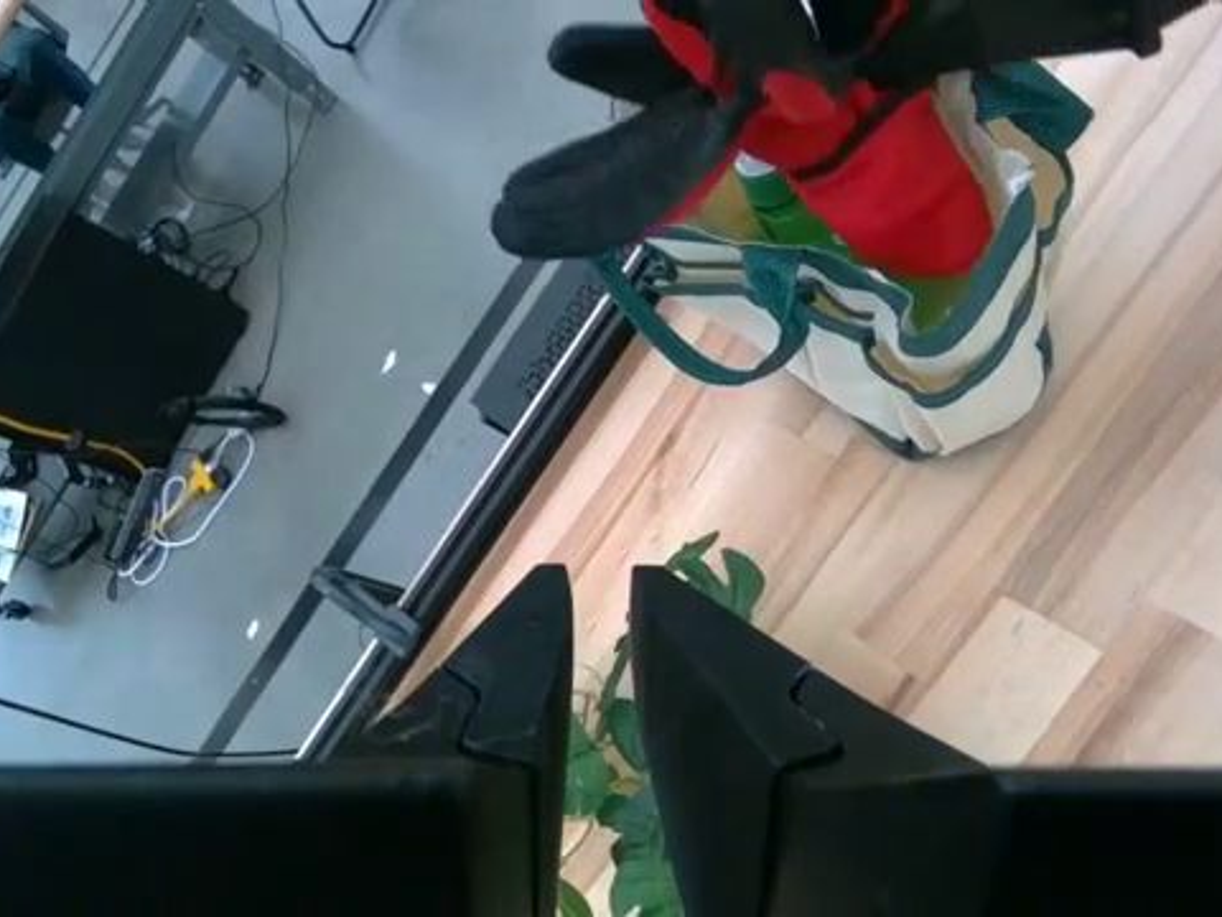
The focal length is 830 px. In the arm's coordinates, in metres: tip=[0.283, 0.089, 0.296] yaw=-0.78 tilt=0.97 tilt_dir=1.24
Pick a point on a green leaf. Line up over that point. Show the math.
Green leaf: at (586, 765)
Going straight down, the gripper lands at: (957, 808)
Error right in the image ≈ -0.120 m
Error up in the image ≈ 0.015 m
Image right, in the arm's axes = (cos(yaw), sin(yaw)) = (cos(-0.78), sin(-0.78)) = (0.711, -0.703)
Image up, in the arm's axes = (-sin(yaw), cos(yaw)) = (0.703, 0.711)
Move = error right · image right + error up · image up = -0.120 · (0.711, -0.703) + 0.015 · (0.703, 0.711) = (-0.075, 0.095) m
New position = tip + move = (0.283, 0.089) + (-0.075, 0.095) = (0.208, 0.184) m
Length of the move = √((-0.075)² + 0.095²) = 0.121 m
Lined up before moving (within 0.02 m)? 0.121 ≥ 0.02, so no
